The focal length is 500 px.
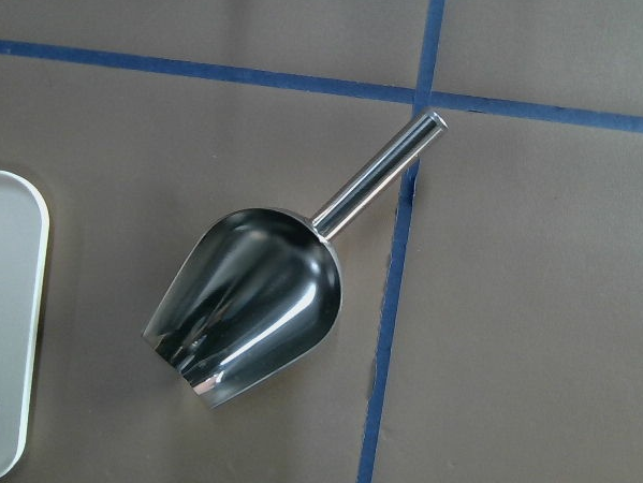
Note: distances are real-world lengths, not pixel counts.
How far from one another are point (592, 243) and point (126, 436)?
348 mm

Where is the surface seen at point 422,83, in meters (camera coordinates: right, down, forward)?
(0.066, -0.104, 0.327)

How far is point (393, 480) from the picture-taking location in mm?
345

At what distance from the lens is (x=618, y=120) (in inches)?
12.58

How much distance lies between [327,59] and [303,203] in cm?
9.7

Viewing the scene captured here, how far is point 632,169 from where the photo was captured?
32.1 centimetres

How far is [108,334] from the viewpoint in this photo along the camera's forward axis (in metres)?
0.353

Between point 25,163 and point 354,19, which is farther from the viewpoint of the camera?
point 25,163

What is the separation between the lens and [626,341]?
1.077ft

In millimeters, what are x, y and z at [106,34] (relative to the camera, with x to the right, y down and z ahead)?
(-147, -142, 340)

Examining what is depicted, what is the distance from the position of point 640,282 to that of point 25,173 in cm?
42.5

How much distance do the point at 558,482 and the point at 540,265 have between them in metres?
0.149

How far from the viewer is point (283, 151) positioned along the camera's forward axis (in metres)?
0.336

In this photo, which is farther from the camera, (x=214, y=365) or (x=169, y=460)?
(x=169, y=460)

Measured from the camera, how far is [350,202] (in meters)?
0.289

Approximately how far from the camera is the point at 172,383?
35.3 cm

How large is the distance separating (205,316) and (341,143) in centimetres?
14.4

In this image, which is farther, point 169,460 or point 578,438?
point 169,460

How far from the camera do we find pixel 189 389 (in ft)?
1.156

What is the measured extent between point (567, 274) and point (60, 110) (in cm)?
36.2

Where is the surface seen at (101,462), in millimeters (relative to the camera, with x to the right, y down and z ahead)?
(-159, 160, 359)
